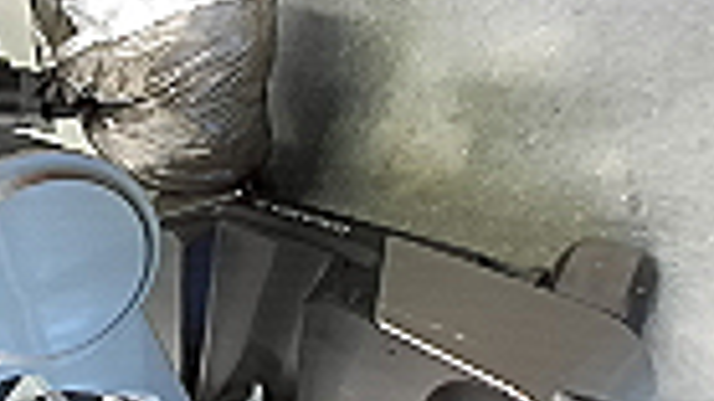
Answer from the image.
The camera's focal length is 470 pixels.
1. Between the point at column 53, row 305 and the point at column 357, row 233, which is further from where the shot was taken? Answer in a sentence.
My answer is the point at column 357, row 233.
2. The point at column 696, row 167 and the point at column 372, row 316: which one is nearer to the camera? Answer in a sentence.
That would be the point at column 372, row 316.
3. Which is closest to the camera between the point at column 197, row 326 and the point at column 660, row 233? Tell me briefly.
The point at column 660, row 233, I think.
4. How far does the camera sit from the point at column 177, row 290? [inches] Tell me briefly.
20.9 inches or so.
5. Give me the direct distance from the point at column 177, row 290 to the point at column 696, row 167. [inches] Tell me briefly.
Straight line: 21.2 inches.
